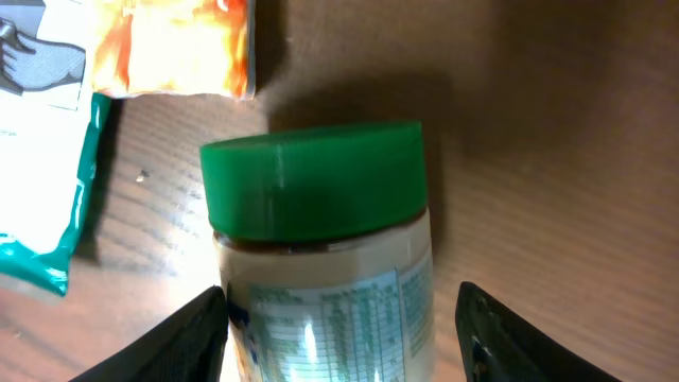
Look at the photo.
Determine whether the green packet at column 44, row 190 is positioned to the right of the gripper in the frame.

nope

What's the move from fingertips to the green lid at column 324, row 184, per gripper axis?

left 0.1 inches, then up 1.6 inches, then back 0.1 inches

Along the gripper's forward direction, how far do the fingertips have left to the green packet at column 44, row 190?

2.0 inches

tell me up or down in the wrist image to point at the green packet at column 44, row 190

up

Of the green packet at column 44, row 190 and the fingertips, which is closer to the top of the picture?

the green packet at column 44, row 190

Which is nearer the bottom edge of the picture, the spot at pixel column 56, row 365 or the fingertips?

the spot at pixel column 56, row 365

